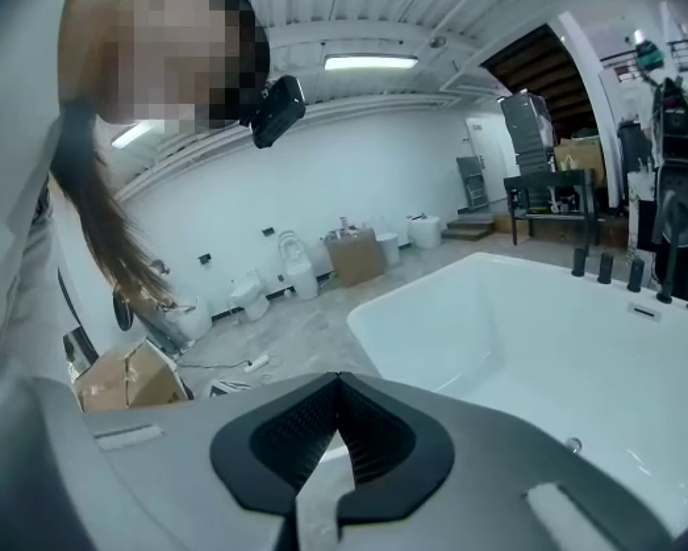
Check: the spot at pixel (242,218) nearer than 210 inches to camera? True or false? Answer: true
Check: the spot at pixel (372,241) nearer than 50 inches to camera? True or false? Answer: false
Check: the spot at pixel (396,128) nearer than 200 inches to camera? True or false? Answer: true
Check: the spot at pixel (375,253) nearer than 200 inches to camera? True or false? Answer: true
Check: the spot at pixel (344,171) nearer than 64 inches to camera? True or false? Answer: false
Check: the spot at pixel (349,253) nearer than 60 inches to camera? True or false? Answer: false
